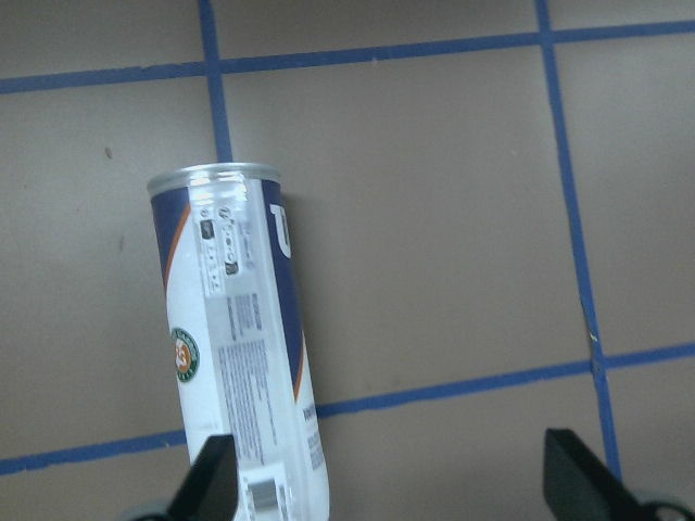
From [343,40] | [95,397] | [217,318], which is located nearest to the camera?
[217,318]

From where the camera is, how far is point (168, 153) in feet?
1.10

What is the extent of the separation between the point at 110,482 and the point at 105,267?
0.451 ft

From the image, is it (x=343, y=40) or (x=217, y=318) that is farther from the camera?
(x=343, y=40)

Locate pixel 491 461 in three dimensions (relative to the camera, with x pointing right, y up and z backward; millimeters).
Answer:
(99, -139, -350)

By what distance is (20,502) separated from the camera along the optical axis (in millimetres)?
314

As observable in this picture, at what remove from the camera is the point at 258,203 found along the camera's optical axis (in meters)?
0.27

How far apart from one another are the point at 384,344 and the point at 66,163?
0.24 m

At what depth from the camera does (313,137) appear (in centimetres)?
34.6

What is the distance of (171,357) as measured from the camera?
32.9cm

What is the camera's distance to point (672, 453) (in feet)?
1.20

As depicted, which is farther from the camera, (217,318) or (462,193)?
(462,193)

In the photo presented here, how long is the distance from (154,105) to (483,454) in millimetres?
326

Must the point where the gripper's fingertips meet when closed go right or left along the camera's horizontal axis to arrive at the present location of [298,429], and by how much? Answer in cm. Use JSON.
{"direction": "left", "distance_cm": 3.9}

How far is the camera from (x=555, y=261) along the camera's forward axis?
1.189 feet

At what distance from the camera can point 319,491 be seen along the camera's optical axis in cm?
27.5

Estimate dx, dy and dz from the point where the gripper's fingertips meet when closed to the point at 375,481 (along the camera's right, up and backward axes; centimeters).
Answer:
(0.6, -9.0, -18.0)

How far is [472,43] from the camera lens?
36.3cm

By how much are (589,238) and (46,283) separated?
372mm

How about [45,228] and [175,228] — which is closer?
[175,228]

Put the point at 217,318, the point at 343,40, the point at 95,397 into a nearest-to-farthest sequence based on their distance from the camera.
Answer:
the point at 217,318 → the point at 95,397 → the point at 343,40

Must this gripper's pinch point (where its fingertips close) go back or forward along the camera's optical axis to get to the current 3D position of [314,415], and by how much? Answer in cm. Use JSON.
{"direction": "forward", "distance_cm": 12.4}

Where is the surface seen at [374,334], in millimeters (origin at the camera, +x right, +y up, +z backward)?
(17, -50, -345)

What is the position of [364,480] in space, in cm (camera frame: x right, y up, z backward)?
(1.1, -14.7, -33.9)

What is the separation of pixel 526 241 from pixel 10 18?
0.38 meters

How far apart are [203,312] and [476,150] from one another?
0.22 m

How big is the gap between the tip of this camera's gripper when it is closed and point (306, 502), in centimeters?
13.2
